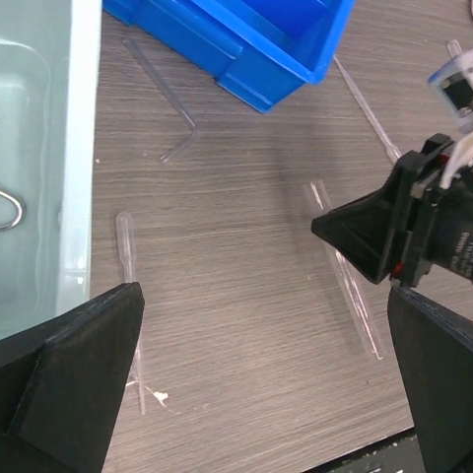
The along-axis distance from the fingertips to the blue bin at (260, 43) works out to 8.6 inches.
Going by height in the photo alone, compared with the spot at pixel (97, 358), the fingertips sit higher.
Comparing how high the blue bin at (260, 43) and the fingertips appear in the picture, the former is higher.
